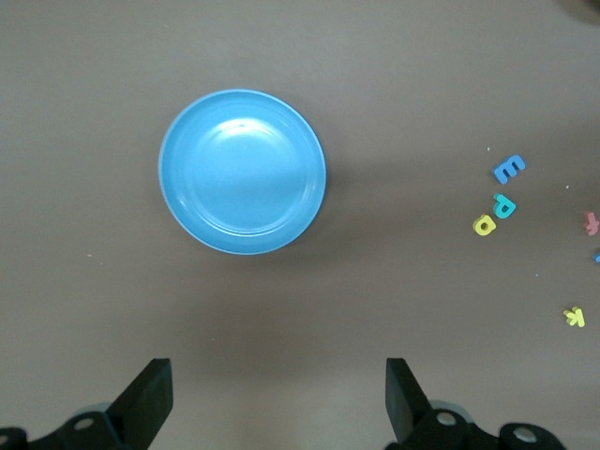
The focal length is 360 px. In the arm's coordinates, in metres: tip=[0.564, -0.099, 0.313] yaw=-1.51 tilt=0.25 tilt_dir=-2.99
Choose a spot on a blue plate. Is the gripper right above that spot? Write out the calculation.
Blue plate: at (242, 161)
Where the gripper would land: (288, 198)
Gap right in the picture: about -0.054 m
Gap up in the picture: about 0.046 m
Picture right, in the arm's axes = (cos(yaw), sin(yaw)) = (cos(-1.51), sin(-1.51)) = (0.061, -0.998)
Picture up, in the arm's axes = (-sin(yaw), cos(yaw)) = (0.998, 0.061)
Move = gap right * picture right + gap up * picture up = -0.054 * (0.061, -0.998) + 0.046 * (0.998, 0.061) = (0.043, 0.057) m
Target = tip + move = (0.564, -0.099) + (0.043, 0.057) = (0.607, -0.042) m
Length of the move = sqrt(0.043^2 + 0.057^2) = 0.071 m
Lined up (within 0.02 m)? 0.071 >= 0.02, so no
